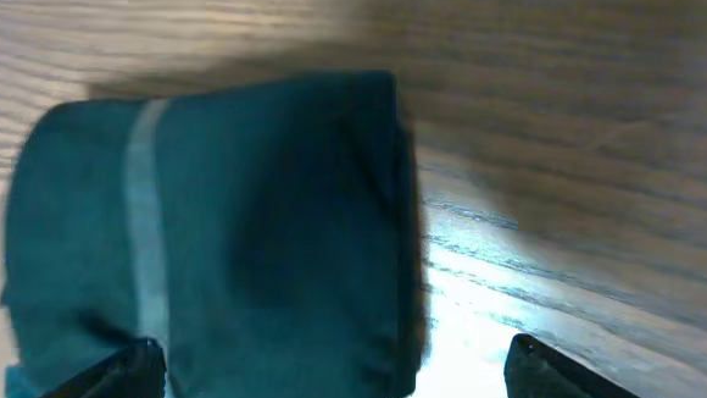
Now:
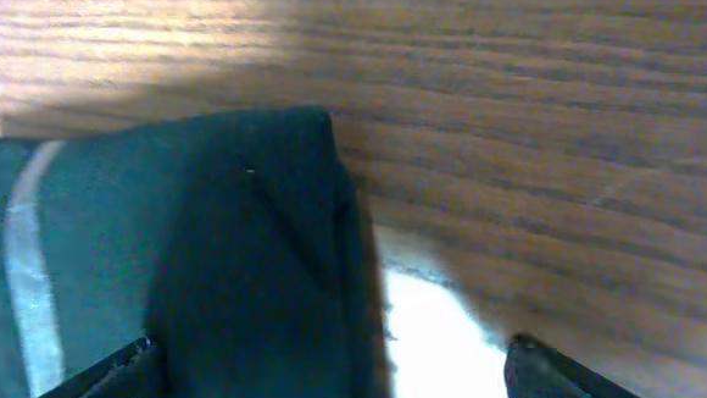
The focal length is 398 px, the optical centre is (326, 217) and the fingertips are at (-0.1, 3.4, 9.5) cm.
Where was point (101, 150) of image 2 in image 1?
[207, 103]
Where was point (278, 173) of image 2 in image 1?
[351, 120]
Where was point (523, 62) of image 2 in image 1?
[541, 44]
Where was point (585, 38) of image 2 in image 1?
[589, 27]
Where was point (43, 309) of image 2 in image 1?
[153, 227]
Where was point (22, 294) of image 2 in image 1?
[135, 216]
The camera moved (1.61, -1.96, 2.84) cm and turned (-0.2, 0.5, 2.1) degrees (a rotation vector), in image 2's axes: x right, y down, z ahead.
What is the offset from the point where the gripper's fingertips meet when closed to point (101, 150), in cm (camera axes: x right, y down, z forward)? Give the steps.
Match in image 1: (207, 103)
Lens distortion: small
Corrected for the turn = (207, 103) rotated by (0.2, -0.5, -2.1) degrees = (199, 106)
Disparity in x = 199 - 101 = 98 px
Pixels from centre = 199 - 326 = -127 px
Depth = (focal length * move right - pixels from centre * move ahead) / disparity = (398 * 1.61 - (-127) * 2.84) / 98 = (640.78 - (-360.68)) / 98 = 1001.46 / 98 = 10.2 cm
Right of the camera = (x - centre x) * depth / focal length = (101 - 326) * 10.2 / 398 = -5.8 cm
Down from the camera = (y - centre y) * depth / focal length = (150 - 217) * 10.2 / 398 = -1.7 cm
Offset = (right, down, depth) - fingertips = (-5.8, -1.7, 10.2) - (-0.1, 3.4, 9.5) = (-5.7, -5.1, 0.7) cm
Between the fingers? no
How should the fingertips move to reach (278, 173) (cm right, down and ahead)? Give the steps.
Match in image 1: (351, 120)
Lens distortion: small
Corrected for the turn = (351, 120) rotated by (0.2, -0.5, -2.1) degrees = (344, 118)
Disparity in x = 344 - 278 = 66 px
Pixels from centre = 344 - 326 = 18 px
Depth = (focal length * move right - pixels from centre * move ahead) / disparity = (398 * 1.61 - 18 * 2.84) / 66 = (640.78 - 51.12) / 66 = 589.66 / 66 = 8.9 cm
Right of the camera = (x - centre x) * depth / focal length = (278 - 326) * 8.9 / 398 = -1.1 cm
Down from the camera = (y - centre y) * depth / focal length = (173 - 217) * 8.9 / 398 = -1.0 cm
Offset = (right, down, depth) - fingertips = (-1.1, -1.0, 8.9) - (-0.1, 3.4, 9.5) = (-1.0, -4.4, -0.6) cm
Between the fingers? no
